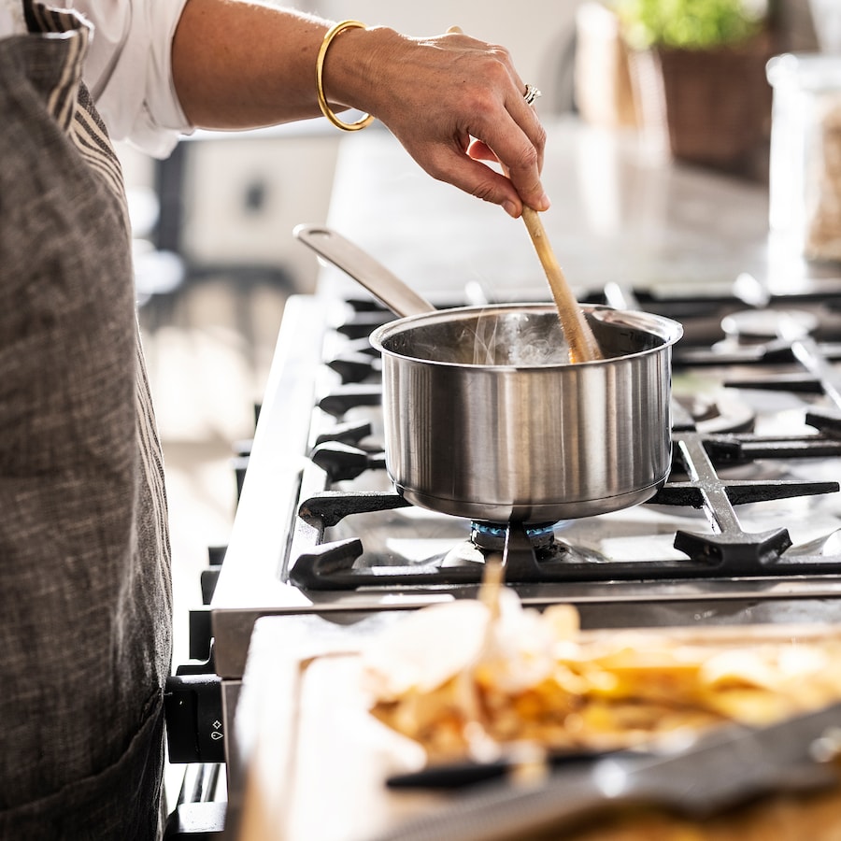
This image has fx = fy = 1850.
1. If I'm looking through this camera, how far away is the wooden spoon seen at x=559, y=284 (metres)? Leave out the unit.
1.044
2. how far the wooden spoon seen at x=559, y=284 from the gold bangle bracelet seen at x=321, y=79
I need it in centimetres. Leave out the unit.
23.4
